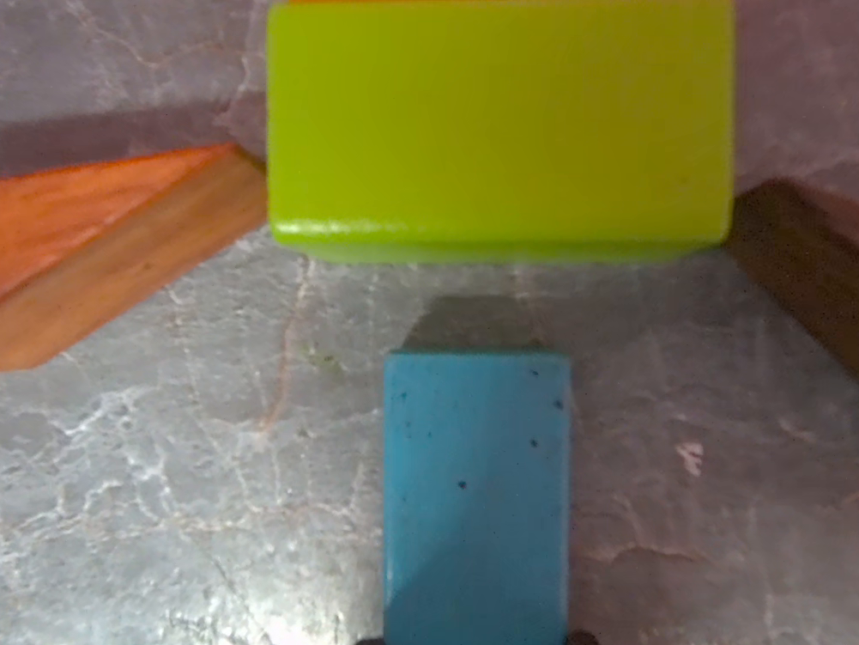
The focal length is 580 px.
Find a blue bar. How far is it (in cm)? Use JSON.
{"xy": [475, 514], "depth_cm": 9.1}
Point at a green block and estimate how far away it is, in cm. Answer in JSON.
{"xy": [481, 128], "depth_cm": 7.5}
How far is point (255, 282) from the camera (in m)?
0.107
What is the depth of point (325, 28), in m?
0.076
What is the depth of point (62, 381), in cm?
10.9
